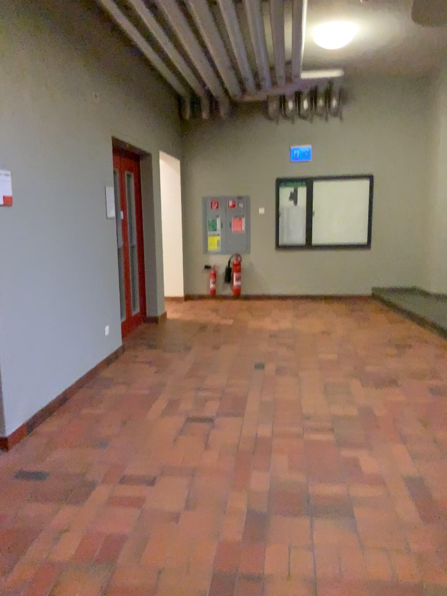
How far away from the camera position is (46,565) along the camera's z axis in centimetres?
206

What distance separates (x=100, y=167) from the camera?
4559 mm

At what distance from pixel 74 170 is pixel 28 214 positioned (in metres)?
0.87

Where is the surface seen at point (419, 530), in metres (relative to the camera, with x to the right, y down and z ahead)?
(0.90, 1.10, 2.28)

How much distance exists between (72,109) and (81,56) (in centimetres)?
54

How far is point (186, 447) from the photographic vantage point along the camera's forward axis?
3133mm

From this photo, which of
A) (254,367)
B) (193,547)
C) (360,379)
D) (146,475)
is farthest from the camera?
(254,367)

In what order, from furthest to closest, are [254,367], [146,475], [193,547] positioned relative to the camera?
[254,367], [146,475], [193,547]

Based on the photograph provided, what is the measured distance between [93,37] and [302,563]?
168 inches

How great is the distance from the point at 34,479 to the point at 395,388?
2892 mm

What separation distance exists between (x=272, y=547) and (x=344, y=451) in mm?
1039

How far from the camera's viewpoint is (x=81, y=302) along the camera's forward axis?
13.7 feet

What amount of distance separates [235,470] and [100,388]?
5.75 feet

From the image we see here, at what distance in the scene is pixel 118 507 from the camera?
247cm

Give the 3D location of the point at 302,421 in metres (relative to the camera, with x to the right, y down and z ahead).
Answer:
(0.57, 0.92, 3.52)

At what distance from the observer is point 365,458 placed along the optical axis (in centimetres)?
295

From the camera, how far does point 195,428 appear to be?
3414 millimetres

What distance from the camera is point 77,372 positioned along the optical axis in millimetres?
4133

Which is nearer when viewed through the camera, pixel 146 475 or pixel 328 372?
pixel 146 475

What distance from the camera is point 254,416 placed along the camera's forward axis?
11.8ft

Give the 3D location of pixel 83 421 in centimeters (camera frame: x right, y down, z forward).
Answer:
(-98, 92, 352)

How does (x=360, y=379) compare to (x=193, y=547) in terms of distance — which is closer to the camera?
(x=193, y=547)
